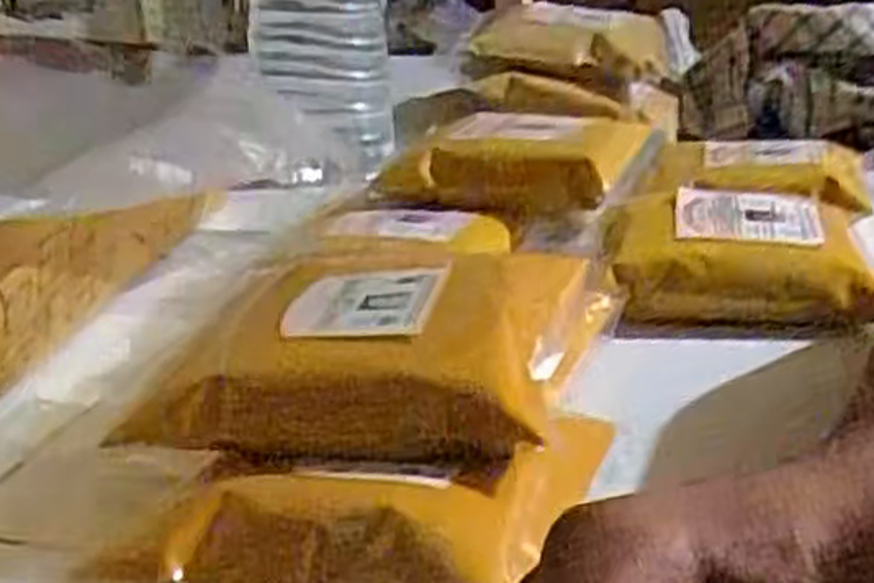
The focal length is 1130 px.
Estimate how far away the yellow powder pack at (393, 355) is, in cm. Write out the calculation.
Edge pixels: (110, 441), (614, 304)
True size: about 16.2 cm
Size in the image = sqrt((614 - 110)^2 + (441 - 304)^2) = 522 px
Distance = focal length * true size / size in the image = 1130 * 16.2 / 522 = 35.1 cm
